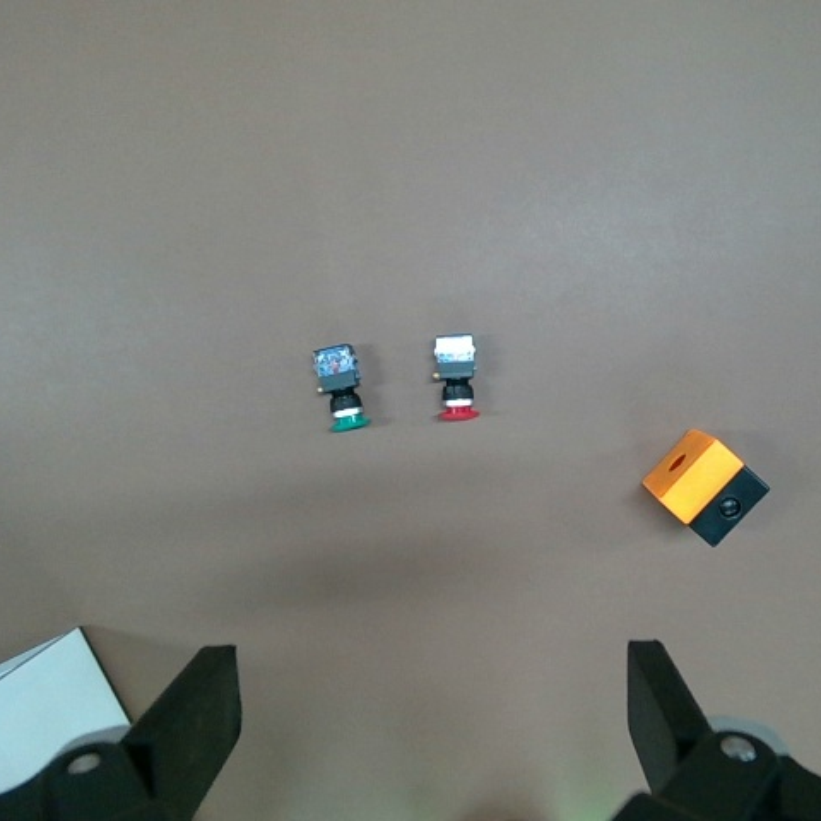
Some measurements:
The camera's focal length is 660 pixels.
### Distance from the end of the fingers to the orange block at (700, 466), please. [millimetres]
445 mm.

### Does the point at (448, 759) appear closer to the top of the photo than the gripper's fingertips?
No.

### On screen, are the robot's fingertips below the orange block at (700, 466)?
Yes.

